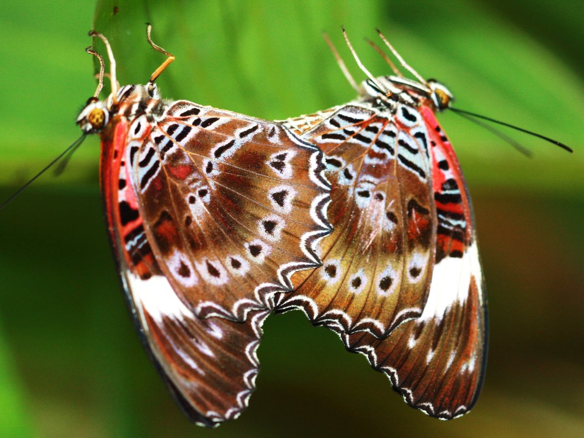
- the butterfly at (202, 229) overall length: 5 cm
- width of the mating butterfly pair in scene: 5 cm
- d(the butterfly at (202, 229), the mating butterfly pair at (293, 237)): 1 cm
